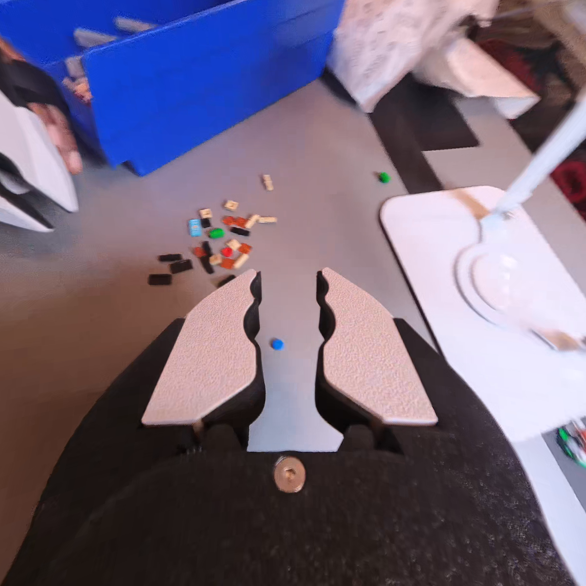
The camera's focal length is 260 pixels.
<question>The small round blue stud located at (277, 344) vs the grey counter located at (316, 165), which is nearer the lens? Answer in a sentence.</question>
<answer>Between the small round blue stud located at (277, 344) and the grey counter located at (316, 165), the one that comes first in depth is the small round blue stud.</answer>
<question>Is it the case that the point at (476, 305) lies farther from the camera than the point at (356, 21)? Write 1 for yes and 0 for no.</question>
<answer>0</answer>
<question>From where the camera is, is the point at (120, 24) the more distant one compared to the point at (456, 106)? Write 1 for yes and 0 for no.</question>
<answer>0</answer>
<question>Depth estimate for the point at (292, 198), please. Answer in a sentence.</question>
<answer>Seen from the camera, the point at (292, 198) lies at a depth of 0.256 m.</answer>
